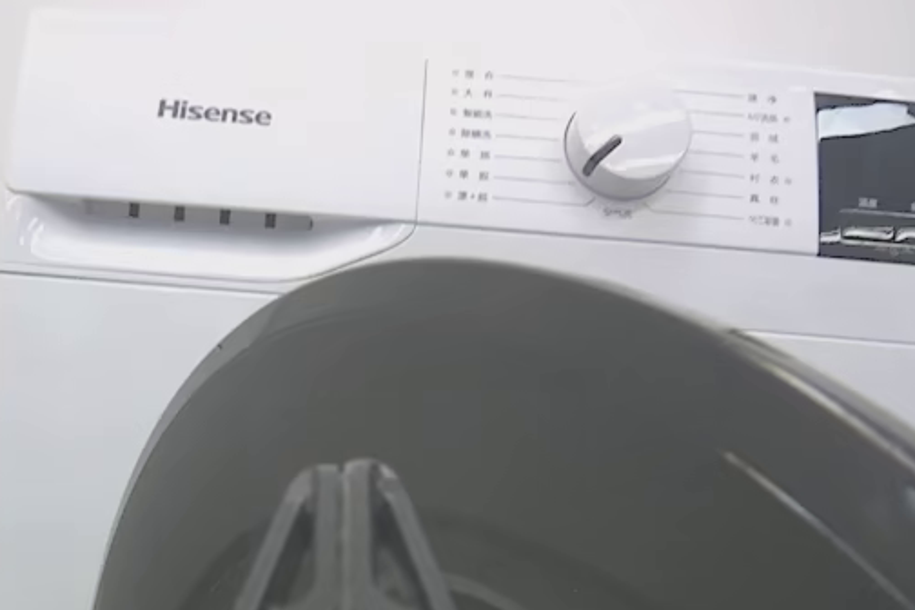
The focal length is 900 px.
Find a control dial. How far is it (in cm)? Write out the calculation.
Location: (625, 142)
Endpoints: (563, 143), (688, 143)
Apparent size = 688 − 563 = 125 px
True size ≈ 5.7 cm
Distance from the camera = focal length × true size / apparent size = 900 × 5.7 / 125 = 41.0 cm
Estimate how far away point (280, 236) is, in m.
0.43
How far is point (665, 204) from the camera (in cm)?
43.0
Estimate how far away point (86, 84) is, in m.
0.43
